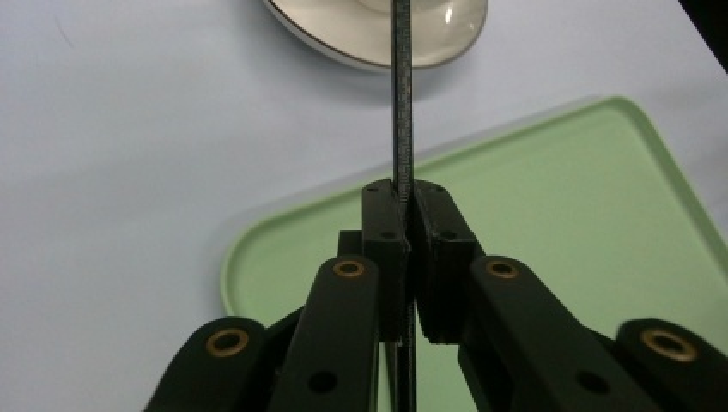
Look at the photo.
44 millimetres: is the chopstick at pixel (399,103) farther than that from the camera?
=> Yes.
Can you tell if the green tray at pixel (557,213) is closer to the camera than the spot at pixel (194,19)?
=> No.
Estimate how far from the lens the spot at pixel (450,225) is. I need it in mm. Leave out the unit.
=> 85
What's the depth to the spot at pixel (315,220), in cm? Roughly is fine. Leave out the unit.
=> 21
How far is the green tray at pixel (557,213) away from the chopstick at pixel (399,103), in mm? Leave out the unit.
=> 223
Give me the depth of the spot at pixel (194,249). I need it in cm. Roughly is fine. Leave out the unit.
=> 19
